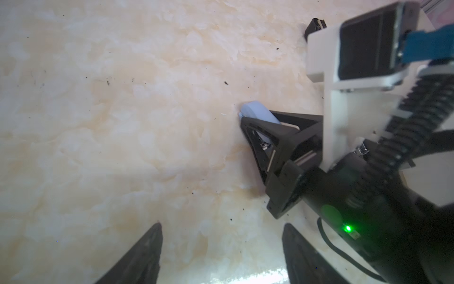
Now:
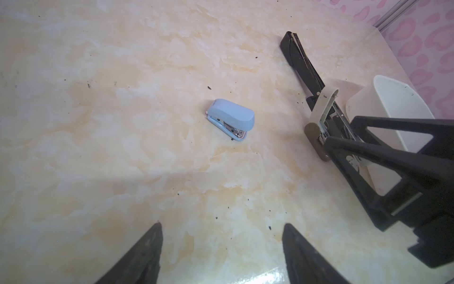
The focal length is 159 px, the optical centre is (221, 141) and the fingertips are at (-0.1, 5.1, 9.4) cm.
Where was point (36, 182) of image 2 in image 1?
[61, 176]
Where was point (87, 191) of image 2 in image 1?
[106, 187]
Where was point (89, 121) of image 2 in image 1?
[108, 118]
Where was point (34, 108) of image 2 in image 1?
[59, 105]
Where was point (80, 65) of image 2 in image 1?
[100, 62]
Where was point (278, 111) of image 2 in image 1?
[300, 107]
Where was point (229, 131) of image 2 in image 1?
[245, 129]
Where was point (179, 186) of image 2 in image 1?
[194, 185]
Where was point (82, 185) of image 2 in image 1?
[101, 181]
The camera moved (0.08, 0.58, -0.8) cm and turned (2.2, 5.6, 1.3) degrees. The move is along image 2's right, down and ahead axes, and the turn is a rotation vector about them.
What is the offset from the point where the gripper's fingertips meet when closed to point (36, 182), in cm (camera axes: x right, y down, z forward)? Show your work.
In image 1: (61, 176)
Lens distortion: small
With the camera's turn undone = (61, 176) rotated by (-2.2, -5.6, -1.3) degrees = (25, 191)
Parallax in x = 25 - 36 = -11 px
Pixels from centre = 25 - 221 = -196 px
Depth = (focal length * move right - pixels from centre * move ahead) / parallax = (159 * 0.08 - (-196) * (-0.8)) / (-11) = (12.72 - 156.8) / (-11) = -144.08 / (-11) = 13.1 cm
Right of the camera: about -15.3 cm
Down from the camera: about 3.1 cm
Offset = (right, down, depth) - fingertips = (-15.3, 3.1, 13.1) - (-0.1, 5.1, 9.4) = (-15.2, -2.0, 3.7) cm
Between the fingers? no
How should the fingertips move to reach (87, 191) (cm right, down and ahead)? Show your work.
In image 1: (106, 187)
Lens distortion: small
With the camera's turn undone = (106, 187) rotated by (-2.2, -5.6, -1.3) degrees = (80, 201)
Parallax in y = 201 - 191 = 10 px
Pixels from centre = 201 - 141 = 60 px
Depth = (focal length * move down - pixels from centre * move ahead) / parallax = (159 * 0.58 - 60 * (-0.8)) / 10 = (92.22 - (-48)) / 10 = 140.22 / 10 = 14.0 cm
Right of the camera: about -11.8 cm
Down from the camera: about 4.1 cm
Offset = (right, down, depth) - fingertips = (-11.8, 4.1, 14.0) - (-0.1, 5.1, 9.4) = (-11.7, -1.0, 4.6) cm
Between the fingers? no
